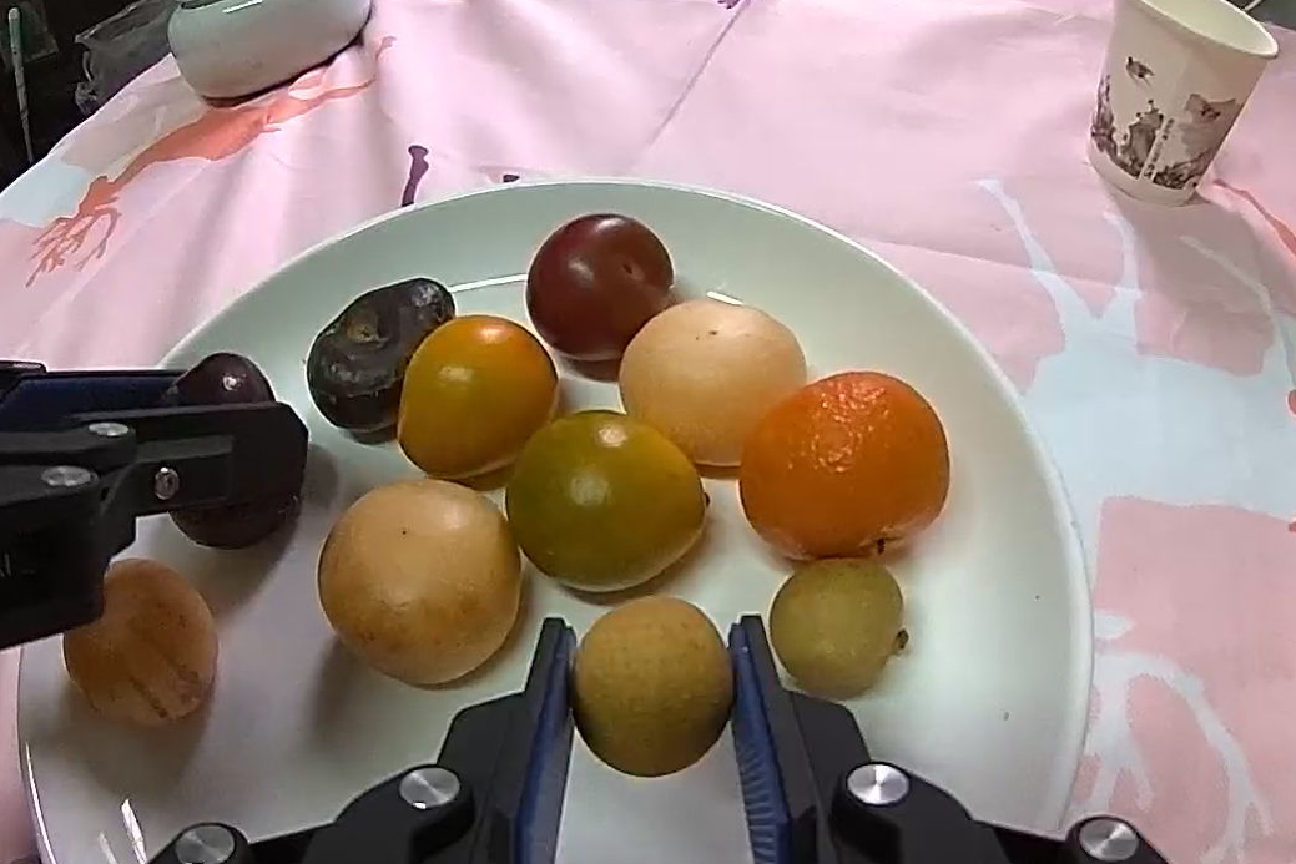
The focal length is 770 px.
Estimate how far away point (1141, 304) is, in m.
0.219
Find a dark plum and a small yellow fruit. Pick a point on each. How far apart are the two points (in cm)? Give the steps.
Dark plum: pixel (357, 362), depth ≈ 19.9 cm
Small yellow fruit: pixel (655, 688), depth ≈ 10.3 cm
Offset across the image ≈ 10.0 cm
Depth offset = 19.9 − 10.3 = 9.6 cm
Distance = √(offset across the image² + depth offset²) = √(10.0² + 9.6²) = 13.9 cm
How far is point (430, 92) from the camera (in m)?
0.342
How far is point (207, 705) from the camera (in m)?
0.164
